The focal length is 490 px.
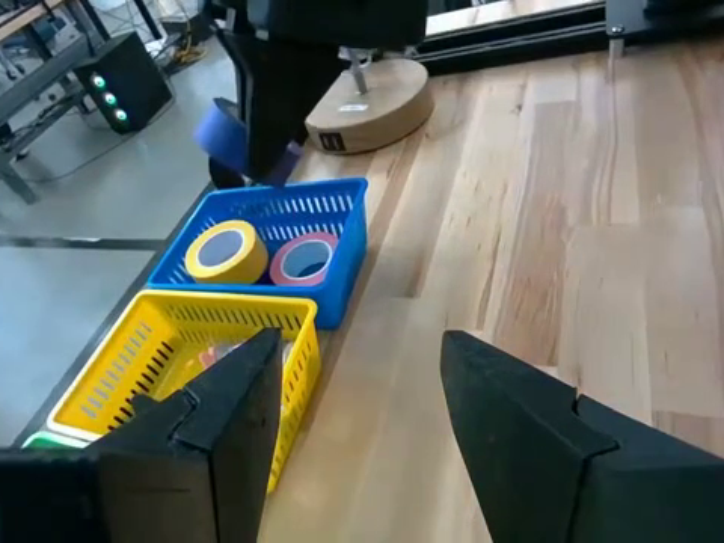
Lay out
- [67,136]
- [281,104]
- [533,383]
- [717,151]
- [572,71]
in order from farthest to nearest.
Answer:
[67,136] → [572,71] → [717,151] → [281,104] → [533,383]

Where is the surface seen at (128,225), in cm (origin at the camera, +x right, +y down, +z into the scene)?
(-109.9, -21.7, 221.3)

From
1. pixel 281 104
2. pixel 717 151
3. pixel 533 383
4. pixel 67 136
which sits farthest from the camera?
pixel 67 136

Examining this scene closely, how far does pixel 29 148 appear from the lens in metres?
3.398

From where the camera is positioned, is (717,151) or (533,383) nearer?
(533,383)

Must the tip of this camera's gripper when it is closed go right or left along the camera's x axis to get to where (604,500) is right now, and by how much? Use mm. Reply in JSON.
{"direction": "right", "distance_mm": 27}

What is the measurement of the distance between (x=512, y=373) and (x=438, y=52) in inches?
22.15

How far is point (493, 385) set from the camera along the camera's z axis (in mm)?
82

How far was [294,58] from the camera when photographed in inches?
8.93

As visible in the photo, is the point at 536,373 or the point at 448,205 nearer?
the point at 536,373

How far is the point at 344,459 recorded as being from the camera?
0.926 ft

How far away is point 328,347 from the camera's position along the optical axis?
0.344m

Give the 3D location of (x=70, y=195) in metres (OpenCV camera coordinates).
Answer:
(-1.670, -0.437, 2.653)

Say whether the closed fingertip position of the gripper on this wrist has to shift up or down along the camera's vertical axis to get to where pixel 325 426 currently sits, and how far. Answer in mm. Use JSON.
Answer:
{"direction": "down", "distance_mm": 76}

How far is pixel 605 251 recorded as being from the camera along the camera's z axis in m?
0.336

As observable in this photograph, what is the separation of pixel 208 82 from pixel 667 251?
3.377 meters

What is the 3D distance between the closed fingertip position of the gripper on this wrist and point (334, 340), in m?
0.240

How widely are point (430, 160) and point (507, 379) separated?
40.3 centimetres

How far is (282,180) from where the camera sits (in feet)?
0.937

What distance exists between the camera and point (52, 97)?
11.044ft

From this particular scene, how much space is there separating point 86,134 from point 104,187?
964mm

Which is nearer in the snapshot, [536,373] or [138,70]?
[536,373]

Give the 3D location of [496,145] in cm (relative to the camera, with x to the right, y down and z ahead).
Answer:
(12.0, -11.3, 45.0)

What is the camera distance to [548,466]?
0.068 metres

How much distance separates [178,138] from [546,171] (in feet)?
8.865

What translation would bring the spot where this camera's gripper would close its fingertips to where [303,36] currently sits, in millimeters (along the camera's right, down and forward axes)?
(-23, -108, 71)

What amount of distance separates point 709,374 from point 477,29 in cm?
46.5
